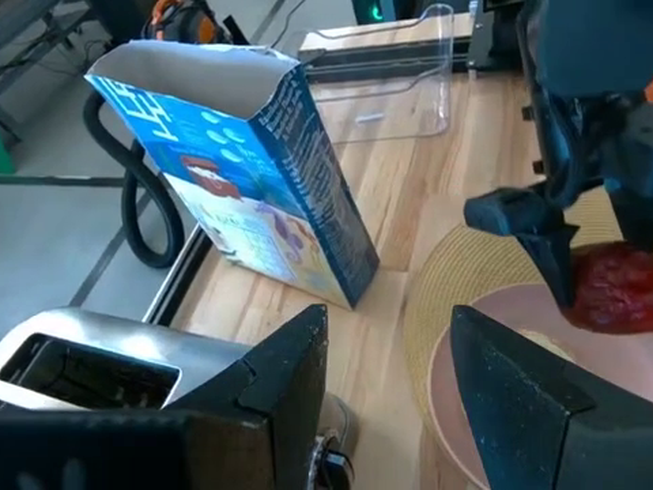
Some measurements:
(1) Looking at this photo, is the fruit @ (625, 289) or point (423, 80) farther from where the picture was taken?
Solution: point (423, 80)
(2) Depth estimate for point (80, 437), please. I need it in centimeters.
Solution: ~3.6 centimeters
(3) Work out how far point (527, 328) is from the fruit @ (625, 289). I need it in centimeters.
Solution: ~11.6 centimeters
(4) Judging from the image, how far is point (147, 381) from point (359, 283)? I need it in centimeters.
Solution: ~22.6 centimeters
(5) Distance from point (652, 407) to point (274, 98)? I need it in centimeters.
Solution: ~27.9 centimeters
